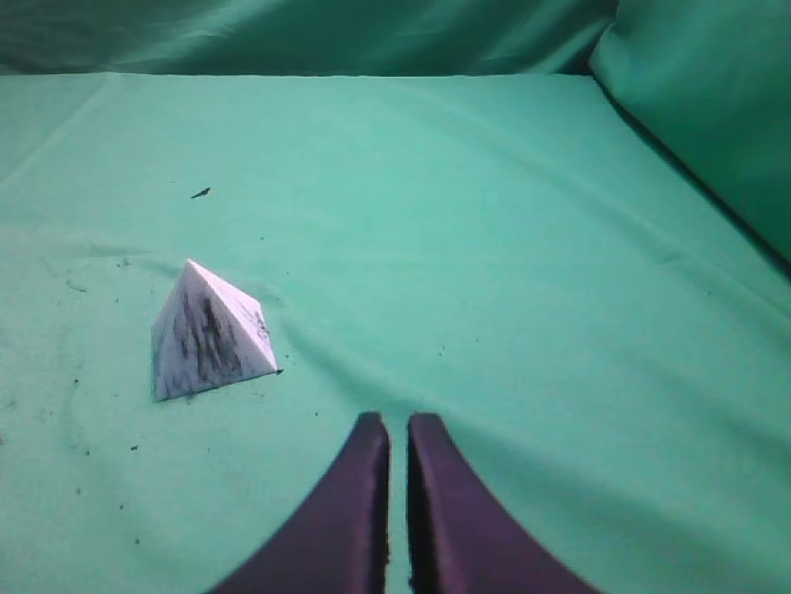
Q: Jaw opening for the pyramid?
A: 0.059 meters
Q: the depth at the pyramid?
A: 0.311 meters
